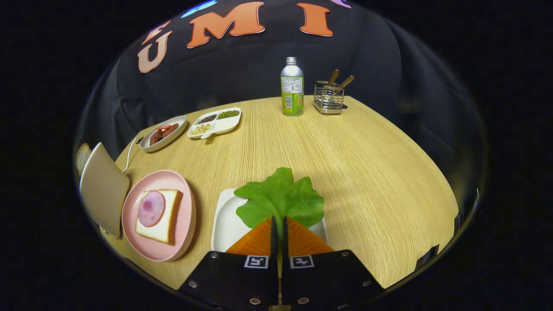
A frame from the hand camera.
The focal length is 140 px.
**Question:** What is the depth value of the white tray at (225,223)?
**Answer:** 0.165 m

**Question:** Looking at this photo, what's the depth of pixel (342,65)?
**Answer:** 0.500 m

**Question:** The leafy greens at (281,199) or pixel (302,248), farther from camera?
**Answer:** the leafy greens at (281,199)

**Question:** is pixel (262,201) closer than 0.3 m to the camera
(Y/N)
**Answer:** Y

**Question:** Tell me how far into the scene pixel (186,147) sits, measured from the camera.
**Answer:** 0.317 m

